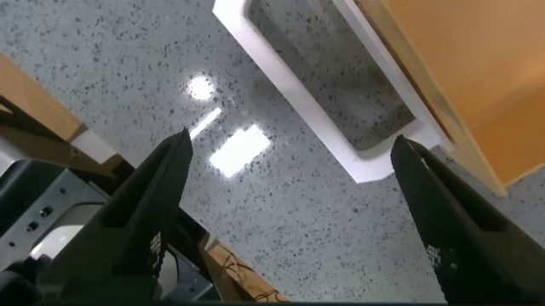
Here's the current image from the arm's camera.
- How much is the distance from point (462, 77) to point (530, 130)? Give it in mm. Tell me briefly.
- The Euclidean distance from point (462, 77) to point (530, 130) measures 49 mm.
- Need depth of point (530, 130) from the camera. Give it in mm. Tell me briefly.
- In camera coordinates, point (530, 130) has a depth of 156 mm.
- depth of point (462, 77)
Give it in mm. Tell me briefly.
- From the lens, point (462, 77) is about 180 mm away.
